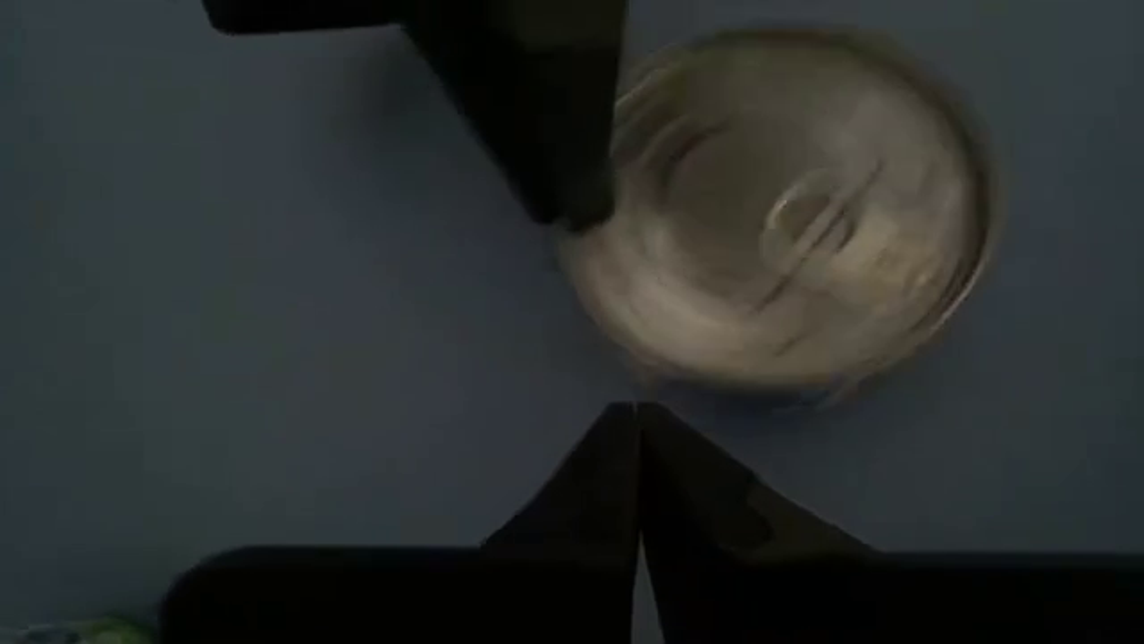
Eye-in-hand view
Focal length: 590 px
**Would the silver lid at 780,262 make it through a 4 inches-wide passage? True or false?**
true

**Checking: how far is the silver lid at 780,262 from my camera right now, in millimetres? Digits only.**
122

